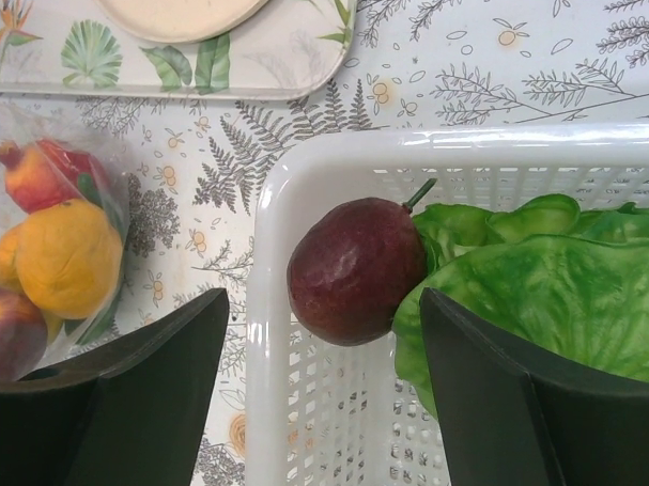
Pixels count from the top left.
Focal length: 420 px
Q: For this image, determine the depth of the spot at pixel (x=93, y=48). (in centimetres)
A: 35.1 cm
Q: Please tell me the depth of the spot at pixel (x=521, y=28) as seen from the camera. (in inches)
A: 9.3 in
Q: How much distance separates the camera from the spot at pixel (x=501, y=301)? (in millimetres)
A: 147 mm
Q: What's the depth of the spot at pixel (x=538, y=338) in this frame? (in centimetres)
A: 14.1 cm
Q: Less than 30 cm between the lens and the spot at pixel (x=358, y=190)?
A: Yes
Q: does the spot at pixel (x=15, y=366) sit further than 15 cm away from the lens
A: Yes
